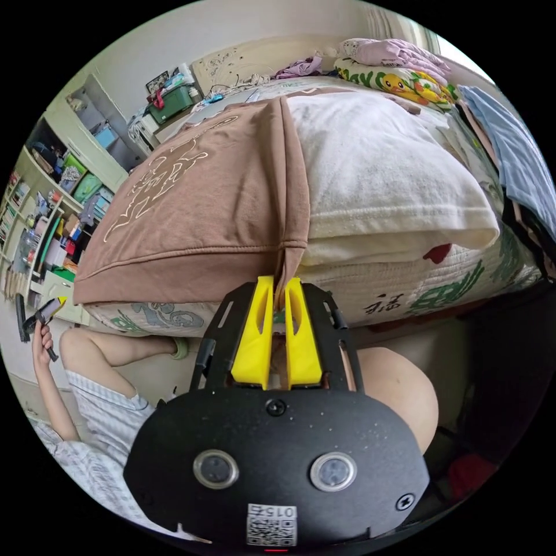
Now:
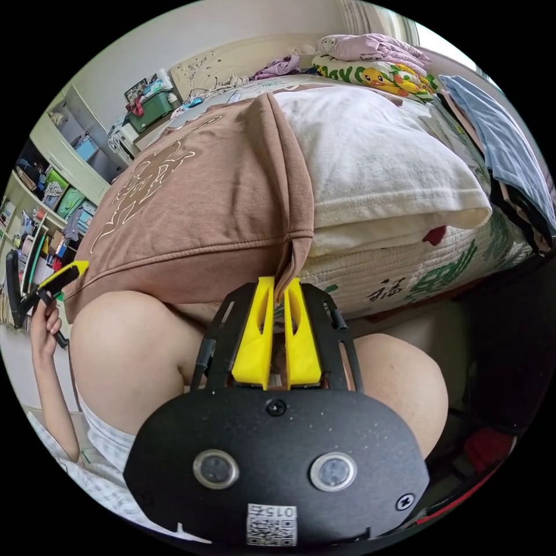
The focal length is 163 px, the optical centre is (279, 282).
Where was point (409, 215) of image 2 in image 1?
[407, 231]
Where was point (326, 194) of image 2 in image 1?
[323, 206]
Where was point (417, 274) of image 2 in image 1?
[417, 292]
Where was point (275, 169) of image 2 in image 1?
[276, 178]
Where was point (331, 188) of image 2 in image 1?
[328, 200]
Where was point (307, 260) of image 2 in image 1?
[301, 269]
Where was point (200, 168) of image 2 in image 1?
[210, 171]
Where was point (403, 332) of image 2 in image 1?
[403, 347]
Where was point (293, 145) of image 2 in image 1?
[296, 153]
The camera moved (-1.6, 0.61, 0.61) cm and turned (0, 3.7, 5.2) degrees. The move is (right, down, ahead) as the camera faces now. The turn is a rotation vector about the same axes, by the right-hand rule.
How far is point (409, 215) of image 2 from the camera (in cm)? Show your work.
Match in image 1: (407, 231)
Lens distortion: too large to triangulate
Estimated depth ≈ 10.5 cm
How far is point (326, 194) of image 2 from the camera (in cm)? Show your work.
Match in image 1: (323, 206)
Lens distortion: too large to triangulate
Estimated depth ≈ 11.3 cm
